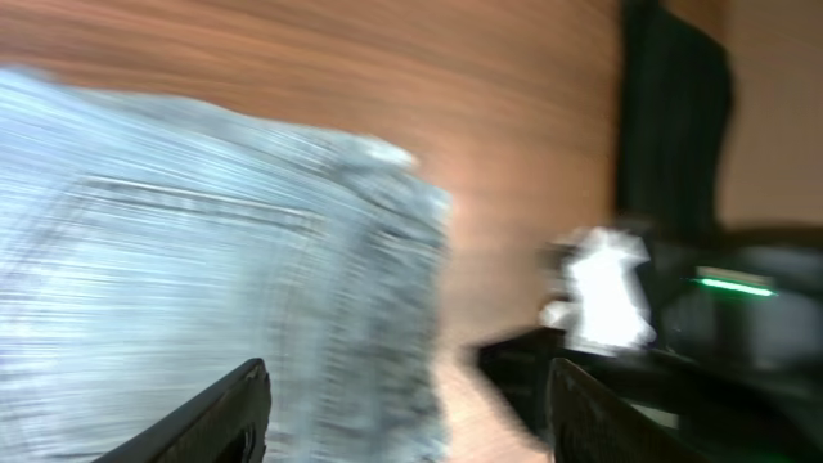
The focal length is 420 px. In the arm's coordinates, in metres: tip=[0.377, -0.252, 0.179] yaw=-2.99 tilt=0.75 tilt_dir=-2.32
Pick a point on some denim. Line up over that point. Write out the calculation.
Denim: at (224, 237)
Going straight down, the gripper lands at: (222, 281)
Offset right in the picture ≈ 0.001 m
Offset up in the picture ≈ 0.026 m
Picture right, in the arm's axes = (cos(yaw), sin(yaw)) = (cos(-2.99), sin(-2.99)) = (-0.989, -0.151)
Picture up, in the arm's axes = (-sin(yaw), cos(yaw)) = (0.151, -0.989)
Move = offset right · picture right + offset up · picture up = 0.001 · (-0.989, -0.151) + 0.026 · (0.151, -0.989) = (0.003, -0.026) m
Goal = tip + move = (0.377, -0.252) + (0.003, -0.026) = (0.380, -0.278) m
Distance to move = √(0.003² + (-0.026)²) = 0.026 m
Lined up to begin with (within 0.02 m)? 0.026 ≥ 0.02, so no
